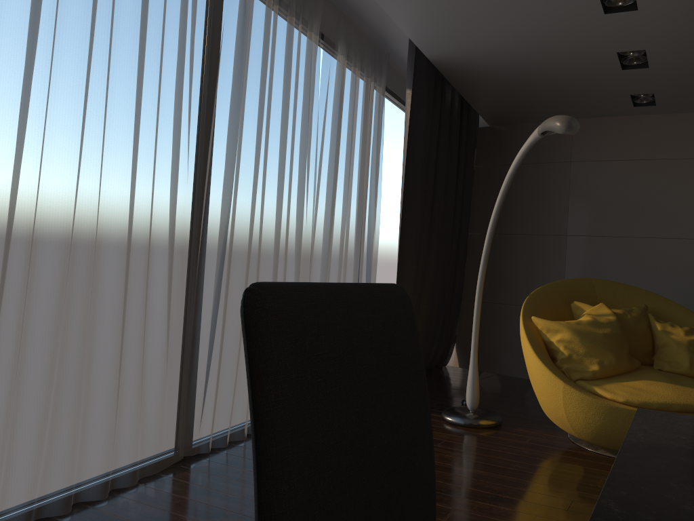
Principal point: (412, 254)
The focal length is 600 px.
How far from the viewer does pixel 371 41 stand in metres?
4.52

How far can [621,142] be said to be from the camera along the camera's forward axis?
5.43 metres

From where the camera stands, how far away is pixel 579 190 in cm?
557

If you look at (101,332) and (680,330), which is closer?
(101,332)

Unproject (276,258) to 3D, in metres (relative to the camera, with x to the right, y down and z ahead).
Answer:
(-0.77, 0.02, 3.40)

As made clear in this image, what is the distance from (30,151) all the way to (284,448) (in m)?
1.93

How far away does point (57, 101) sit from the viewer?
6.97 ft

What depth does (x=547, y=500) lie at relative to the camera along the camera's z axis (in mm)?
2645

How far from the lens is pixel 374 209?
4657 mm

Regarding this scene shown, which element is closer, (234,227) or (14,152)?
(14,152)

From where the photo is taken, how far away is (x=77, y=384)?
221 centimetres

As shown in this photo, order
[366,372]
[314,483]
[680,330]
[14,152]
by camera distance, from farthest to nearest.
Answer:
[680,330]
[14,152]
[366,372]
[314,483]

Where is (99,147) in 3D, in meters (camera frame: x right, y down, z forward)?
(-1.18, -0.40, 2.26)

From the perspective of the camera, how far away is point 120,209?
2.36m

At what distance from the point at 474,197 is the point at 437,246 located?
1261mm

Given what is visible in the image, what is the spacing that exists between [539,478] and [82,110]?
2549mm

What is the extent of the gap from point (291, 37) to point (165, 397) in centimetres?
207

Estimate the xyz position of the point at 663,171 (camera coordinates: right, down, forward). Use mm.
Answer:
(2220, -735, 5266)

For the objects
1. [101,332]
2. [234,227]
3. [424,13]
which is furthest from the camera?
[424,13]

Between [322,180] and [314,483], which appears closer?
[314,483]

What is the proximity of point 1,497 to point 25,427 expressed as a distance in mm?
230

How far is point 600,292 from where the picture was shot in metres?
4.19

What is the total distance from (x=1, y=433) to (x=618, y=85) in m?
4.39
